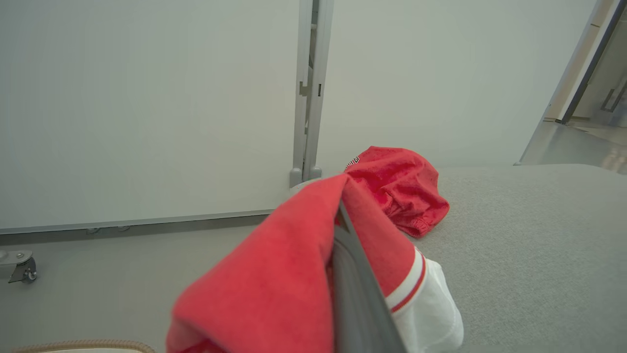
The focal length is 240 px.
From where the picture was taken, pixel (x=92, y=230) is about 817 millimeters away.
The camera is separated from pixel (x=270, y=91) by 669 millimeters.
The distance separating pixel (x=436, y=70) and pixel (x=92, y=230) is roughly 1285 millimeters.
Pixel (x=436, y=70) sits 741 millimeters from the camera.
